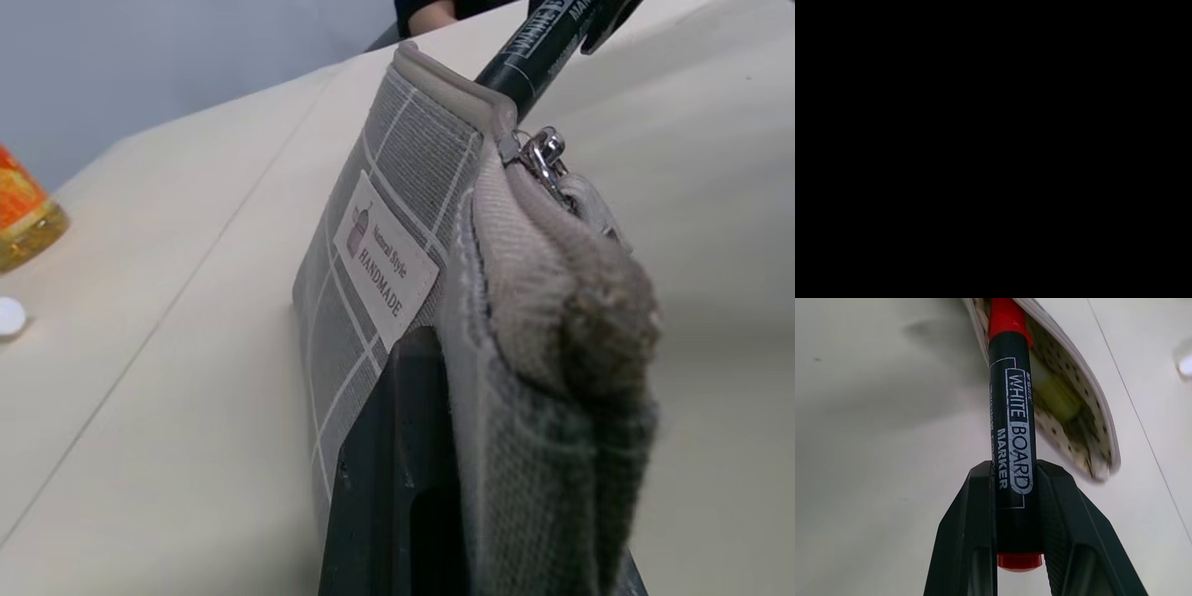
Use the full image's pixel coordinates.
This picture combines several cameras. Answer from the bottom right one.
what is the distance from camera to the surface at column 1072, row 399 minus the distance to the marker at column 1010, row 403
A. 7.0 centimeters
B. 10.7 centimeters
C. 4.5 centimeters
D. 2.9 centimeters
A

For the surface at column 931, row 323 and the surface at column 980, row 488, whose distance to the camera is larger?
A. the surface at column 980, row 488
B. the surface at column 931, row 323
B

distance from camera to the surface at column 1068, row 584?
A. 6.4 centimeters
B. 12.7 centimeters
A

